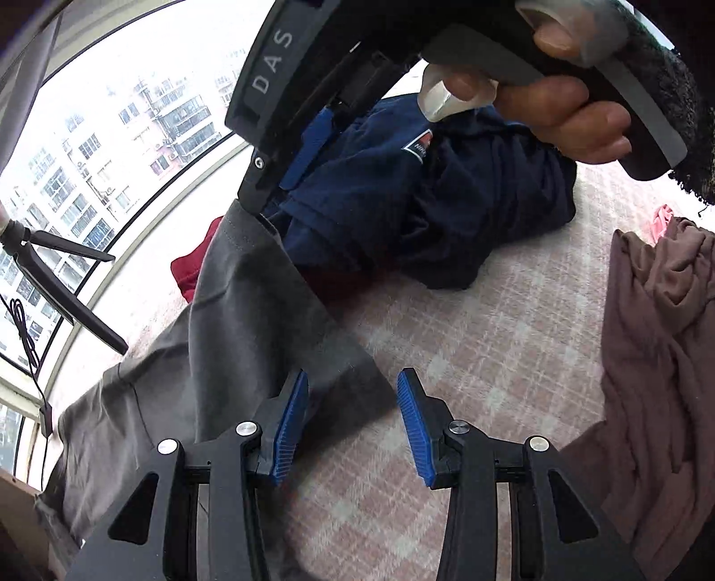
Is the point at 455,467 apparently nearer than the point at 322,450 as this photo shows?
Yes

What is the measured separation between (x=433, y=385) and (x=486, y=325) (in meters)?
0.051

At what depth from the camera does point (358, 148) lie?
16.8 cm

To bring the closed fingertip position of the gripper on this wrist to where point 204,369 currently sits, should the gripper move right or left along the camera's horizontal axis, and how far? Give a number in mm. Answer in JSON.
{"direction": "left", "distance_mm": 82}

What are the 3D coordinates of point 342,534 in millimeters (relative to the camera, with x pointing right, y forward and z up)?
(-6, 108, -124)

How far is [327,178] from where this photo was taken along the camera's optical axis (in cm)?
16.2

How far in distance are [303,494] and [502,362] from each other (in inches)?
5.41

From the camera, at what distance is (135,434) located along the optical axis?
14.3 cm

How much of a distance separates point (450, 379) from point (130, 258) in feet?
1.296

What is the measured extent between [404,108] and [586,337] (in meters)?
0.214

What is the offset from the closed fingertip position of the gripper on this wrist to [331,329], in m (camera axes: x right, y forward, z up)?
(-0.013, 0.027, 0.019)

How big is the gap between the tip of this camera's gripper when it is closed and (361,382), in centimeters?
1.9

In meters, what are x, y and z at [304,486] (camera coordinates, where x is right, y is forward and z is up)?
(-0.027, 0.126, -0.102)

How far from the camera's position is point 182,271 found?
8.25 inches

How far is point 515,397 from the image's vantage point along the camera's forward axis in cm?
13.0

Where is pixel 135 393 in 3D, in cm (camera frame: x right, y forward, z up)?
(-17.5, 15.9, -7.2)

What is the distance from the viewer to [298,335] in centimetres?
15.4

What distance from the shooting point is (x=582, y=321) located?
140mm

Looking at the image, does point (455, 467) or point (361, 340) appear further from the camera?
point (361, 340)

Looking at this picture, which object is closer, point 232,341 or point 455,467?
point 455,467

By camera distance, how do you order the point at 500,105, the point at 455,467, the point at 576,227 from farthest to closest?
1. the point at 576,227
2. the point at 500,105
3. the point at 455,467

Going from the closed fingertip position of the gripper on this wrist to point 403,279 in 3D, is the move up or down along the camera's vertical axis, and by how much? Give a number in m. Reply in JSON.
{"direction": "up", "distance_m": 0.051}

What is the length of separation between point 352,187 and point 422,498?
0.592 ft

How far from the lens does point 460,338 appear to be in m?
0.155

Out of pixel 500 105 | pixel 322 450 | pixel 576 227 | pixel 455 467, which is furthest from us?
pixel 576 227

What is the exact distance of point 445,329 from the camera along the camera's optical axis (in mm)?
160

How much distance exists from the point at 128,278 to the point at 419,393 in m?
0.350
